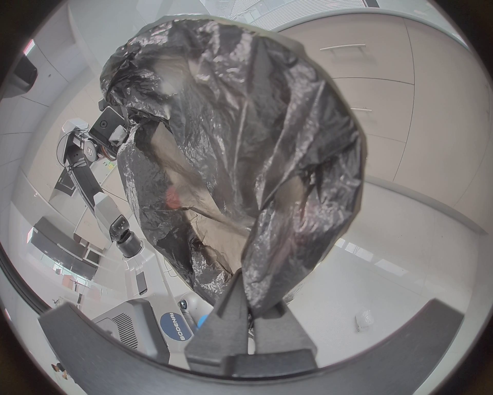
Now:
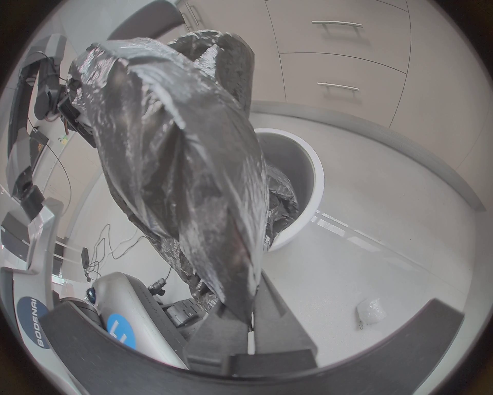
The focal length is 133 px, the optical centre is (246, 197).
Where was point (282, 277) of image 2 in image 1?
[307, 294]
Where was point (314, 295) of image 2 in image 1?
[327, 306]
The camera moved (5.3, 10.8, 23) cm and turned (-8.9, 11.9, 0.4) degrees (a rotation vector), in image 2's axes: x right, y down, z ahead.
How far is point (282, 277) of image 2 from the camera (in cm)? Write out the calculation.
Same point in image 1: (307, 294)
Lens distortion: too large to triangulate
Estimated depth ≈ 31.8 cm
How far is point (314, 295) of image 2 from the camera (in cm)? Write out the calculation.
Same point in image 1: (327, 306)
Lens distortion: too large to triangulate
Estimated depth ≈ 27.1 cm
